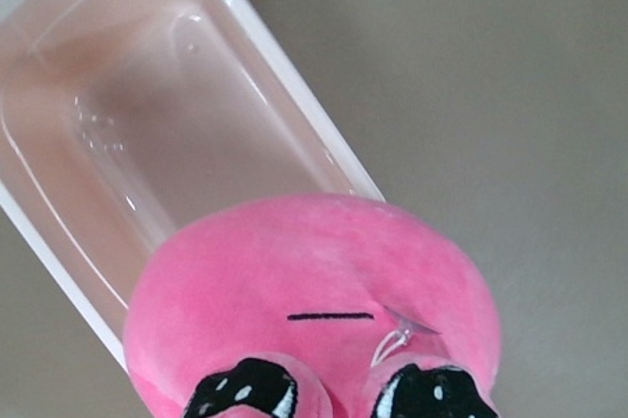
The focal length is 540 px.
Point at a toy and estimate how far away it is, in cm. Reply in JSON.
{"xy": [319, 328], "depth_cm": 20.2}
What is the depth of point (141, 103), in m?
0.522
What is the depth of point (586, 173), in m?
0.493
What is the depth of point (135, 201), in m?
0.540
